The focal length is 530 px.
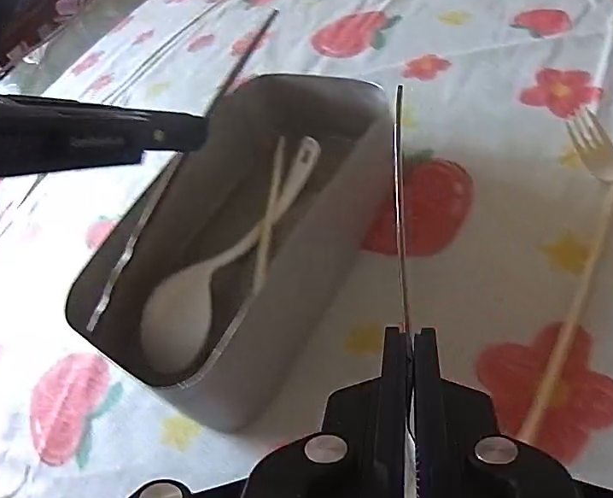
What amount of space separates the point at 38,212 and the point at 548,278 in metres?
0.438

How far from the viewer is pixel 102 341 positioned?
288 millimetres

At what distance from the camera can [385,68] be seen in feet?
1.300

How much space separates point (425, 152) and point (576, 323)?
0.493 ft

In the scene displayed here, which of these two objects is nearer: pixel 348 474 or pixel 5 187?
pixel 348 474

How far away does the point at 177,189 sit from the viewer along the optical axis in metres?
0.328

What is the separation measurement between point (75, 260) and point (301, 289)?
0.225 meters

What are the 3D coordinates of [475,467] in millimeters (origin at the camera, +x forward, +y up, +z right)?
(73, -34, 25)

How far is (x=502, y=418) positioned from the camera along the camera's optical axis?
0.209 meters

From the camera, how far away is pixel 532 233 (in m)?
0.259

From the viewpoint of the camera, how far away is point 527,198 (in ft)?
0.895

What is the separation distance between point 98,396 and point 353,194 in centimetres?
19.6

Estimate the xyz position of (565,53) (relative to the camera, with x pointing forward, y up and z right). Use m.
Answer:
(0.337, 0.146, 0.189)

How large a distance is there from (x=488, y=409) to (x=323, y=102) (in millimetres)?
275

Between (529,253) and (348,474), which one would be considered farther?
(529,253)

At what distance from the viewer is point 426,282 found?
0.871ft

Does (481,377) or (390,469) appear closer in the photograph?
(390,469)

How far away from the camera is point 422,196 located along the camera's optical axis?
301 mm

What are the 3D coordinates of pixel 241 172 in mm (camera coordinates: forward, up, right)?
(369, 53, -47)

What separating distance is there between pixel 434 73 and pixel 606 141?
0.145 m

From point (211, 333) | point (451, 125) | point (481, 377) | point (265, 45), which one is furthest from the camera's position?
point (265, 45)

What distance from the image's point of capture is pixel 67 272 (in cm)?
38.2

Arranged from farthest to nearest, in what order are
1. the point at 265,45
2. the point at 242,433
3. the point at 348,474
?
the point at 265,45
the point at 242,433
the point at 348,474
